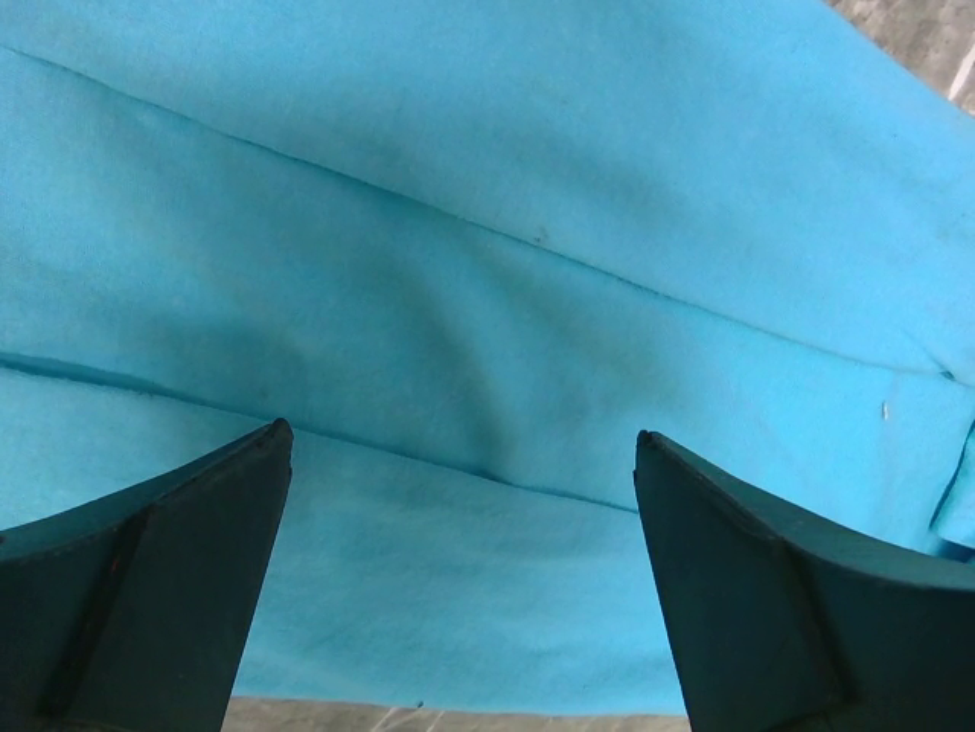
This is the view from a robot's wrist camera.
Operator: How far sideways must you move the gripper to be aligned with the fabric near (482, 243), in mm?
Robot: It's 4 mm right.
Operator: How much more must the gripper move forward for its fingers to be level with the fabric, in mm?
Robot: About 49 mm, forward only.
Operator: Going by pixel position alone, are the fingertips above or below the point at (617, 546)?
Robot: The fingertips appear above the point at (617, 546) in the picture.
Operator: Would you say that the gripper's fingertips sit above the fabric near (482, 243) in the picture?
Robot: No.
